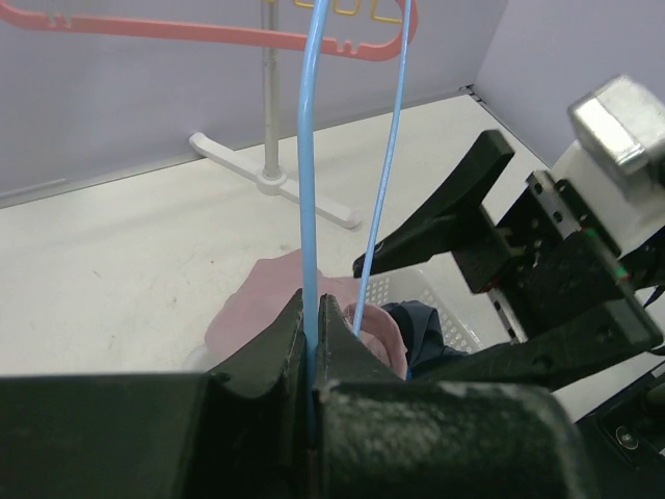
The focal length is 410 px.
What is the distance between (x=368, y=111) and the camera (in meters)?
0.969

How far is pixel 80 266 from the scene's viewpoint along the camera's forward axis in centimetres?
63.2

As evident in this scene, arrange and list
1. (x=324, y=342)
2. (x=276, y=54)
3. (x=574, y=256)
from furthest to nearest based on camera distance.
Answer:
(x=276, y=54)
(x=574, y=256)
(x=324, y=342)

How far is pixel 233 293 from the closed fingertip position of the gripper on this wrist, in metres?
0.507

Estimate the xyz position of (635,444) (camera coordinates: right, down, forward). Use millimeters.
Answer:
(417, 260, 552)

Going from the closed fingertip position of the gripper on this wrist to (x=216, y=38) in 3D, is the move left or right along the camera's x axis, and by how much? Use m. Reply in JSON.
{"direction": "left", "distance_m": 0.114}

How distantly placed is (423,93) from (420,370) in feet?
2.469

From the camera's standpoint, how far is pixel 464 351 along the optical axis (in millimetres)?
512

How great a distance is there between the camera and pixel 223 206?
2.403ft

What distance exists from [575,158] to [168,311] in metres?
0.556

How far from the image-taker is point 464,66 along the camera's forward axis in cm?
100.8

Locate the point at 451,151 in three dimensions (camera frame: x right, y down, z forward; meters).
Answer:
(0.266, -0.226, 0.896)

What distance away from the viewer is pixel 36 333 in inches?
22.21

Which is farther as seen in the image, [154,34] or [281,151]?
[281,151]

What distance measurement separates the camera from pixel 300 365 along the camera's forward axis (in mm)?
86

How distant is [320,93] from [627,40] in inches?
22.46

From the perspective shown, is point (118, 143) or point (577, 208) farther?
point (118, 143)

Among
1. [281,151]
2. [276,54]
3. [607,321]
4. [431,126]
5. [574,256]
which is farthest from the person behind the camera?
[431,126]

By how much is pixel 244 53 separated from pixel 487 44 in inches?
24.28

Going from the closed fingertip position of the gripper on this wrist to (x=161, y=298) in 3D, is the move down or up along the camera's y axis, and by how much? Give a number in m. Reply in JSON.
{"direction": "down", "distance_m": 0.050}

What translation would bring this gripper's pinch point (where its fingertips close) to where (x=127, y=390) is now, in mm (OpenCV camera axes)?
(-12, -6, -115)

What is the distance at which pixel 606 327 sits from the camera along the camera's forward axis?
17.8cm

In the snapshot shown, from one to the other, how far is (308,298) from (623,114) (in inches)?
5.86

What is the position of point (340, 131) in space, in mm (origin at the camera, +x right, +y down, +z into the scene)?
(22, -267, 891)

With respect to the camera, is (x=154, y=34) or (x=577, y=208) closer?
(x=577, y=208)

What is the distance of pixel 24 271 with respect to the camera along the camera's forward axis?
0.616 meters

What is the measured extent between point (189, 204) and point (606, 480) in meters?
0.750
